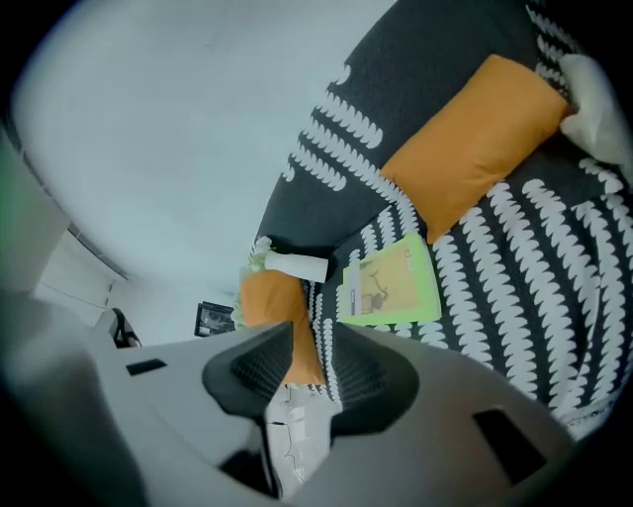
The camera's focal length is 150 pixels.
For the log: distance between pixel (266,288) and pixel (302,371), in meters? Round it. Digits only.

0.32

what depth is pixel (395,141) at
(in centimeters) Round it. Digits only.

24

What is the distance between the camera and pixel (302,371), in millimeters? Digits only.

402

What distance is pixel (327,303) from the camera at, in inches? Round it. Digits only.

20

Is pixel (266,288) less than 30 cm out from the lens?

No.

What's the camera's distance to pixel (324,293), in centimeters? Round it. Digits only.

54

